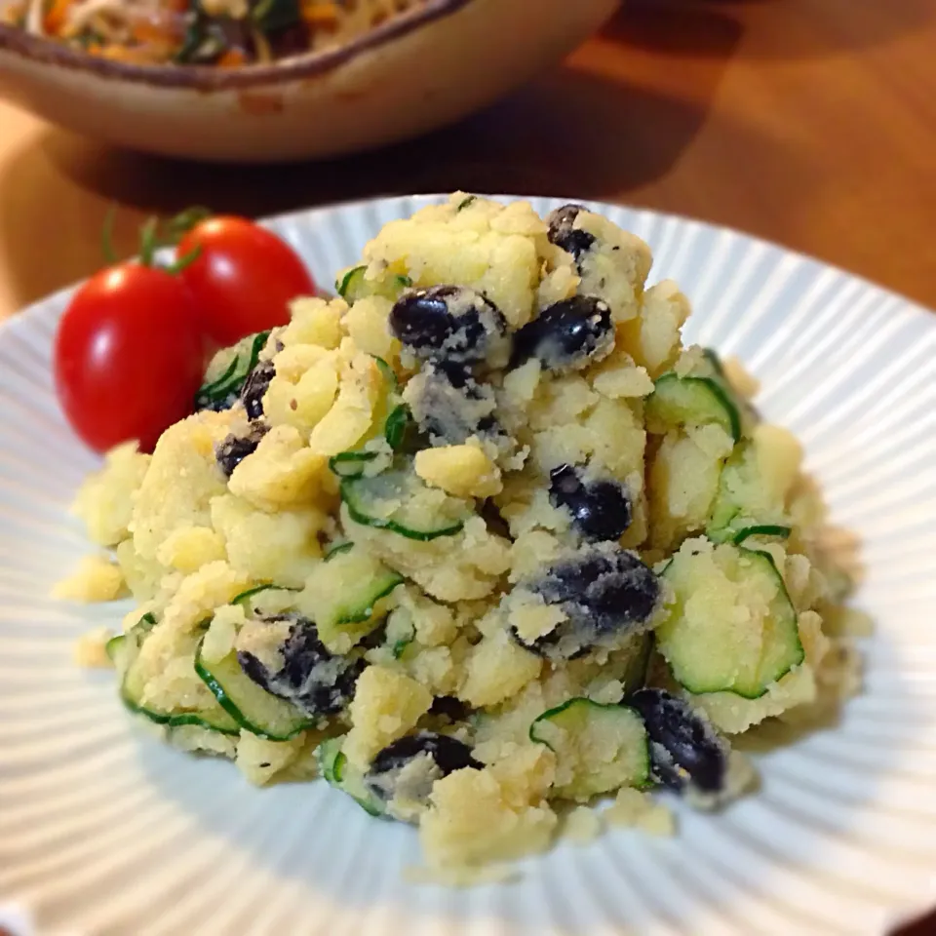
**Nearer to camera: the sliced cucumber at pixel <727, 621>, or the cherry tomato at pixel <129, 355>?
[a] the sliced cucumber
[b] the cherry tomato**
a

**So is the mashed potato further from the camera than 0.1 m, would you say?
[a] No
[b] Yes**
b

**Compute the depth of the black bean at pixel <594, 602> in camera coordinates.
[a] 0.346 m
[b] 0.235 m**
b

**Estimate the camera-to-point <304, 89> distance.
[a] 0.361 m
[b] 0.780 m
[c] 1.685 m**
a

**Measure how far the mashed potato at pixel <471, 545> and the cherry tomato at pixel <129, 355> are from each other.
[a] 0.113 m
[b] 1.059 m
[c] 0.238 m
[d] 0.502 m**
a

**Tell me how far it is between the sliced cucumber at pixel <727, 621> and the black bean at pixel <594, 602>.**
0.021 m

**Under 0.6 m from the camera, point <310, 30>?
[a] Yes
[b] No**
a

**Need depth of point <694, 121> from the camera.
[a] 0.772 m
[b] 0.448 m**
b

